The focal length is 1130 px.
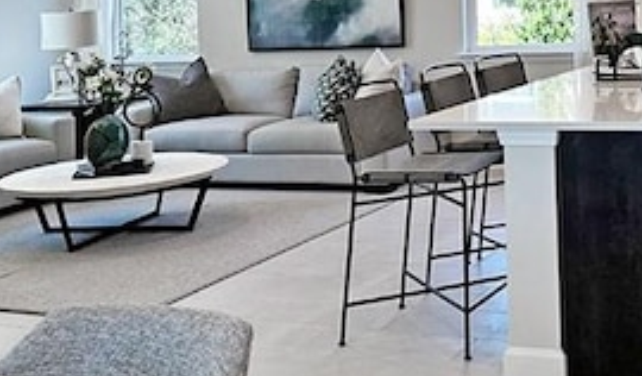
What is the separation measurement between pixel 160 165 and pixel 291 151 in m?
1.35

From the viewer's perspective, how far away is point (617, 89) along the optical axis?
4447 millimetres

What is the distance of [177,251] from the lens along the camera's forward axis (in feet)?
19.7

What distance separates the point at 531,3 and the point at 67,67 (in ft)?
12.6

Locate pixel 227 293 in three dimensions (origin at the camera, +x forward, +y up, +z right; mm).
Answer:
(5078, -462, -404)

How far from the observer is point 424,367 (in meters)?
3.84

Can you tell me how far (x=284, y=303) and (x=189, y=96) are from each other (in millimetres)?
4058

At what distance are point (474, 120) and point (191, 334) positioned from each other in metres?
2.01

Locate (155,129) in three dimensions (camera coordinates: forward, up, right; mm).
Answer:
(8338, 425, -1174)

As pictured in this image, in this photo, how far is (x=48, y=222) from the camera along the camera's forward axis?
276 inches

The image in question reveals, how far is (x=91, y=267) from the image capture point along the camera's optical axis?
5744 mm

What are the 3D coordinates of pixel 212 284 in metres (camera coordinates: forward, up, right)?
(5.25, -0.43, -0.48)

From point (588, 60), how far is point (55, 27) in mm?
4007

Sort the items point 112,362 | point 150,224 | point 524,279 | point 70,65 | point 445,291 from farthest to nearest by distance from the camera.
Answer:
point 70,65
point 150,224
point 445,291
point 524,279
point 112,362

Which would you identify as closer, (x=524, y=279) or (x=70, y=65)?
(x=524, y=279)

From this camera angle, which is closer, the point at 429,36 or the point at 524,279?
the point at 524,279

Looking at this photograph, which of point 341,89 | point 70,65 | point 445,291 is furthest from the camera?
point 70,65

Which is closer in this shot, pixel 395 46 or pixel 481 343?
pixel 481 343

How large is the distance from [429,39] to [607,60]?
3.45 metres

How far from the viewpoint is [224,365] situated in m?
1.58

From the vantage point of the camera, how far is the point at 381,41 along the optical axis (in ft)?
28.2

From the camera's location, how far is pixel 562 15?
7923 millimetres

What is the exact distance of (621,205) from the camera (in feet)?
11.0
